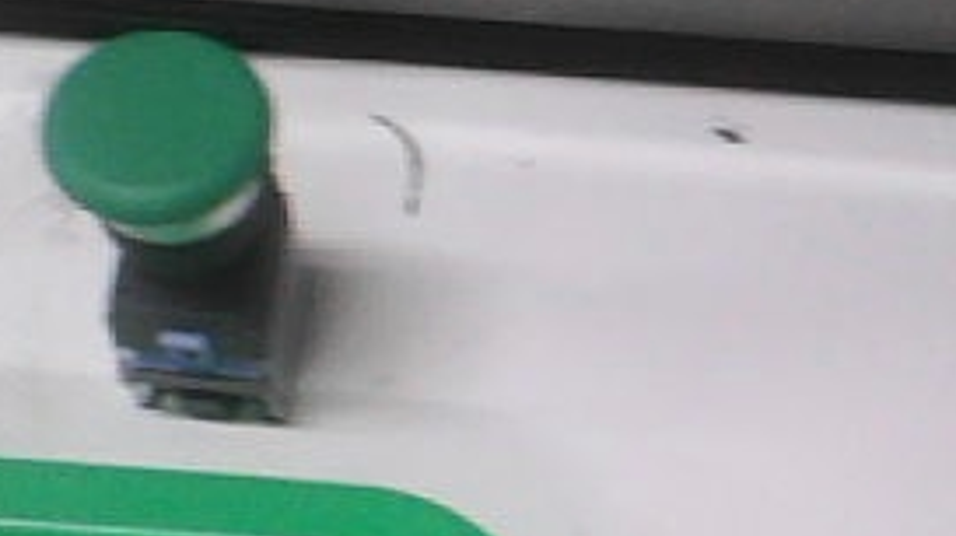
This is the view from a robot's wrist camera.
The green button width (inches)?
around 1.4 inches

From where this photo was taken, how far away is the green button (inches)?
around 10.9 inches

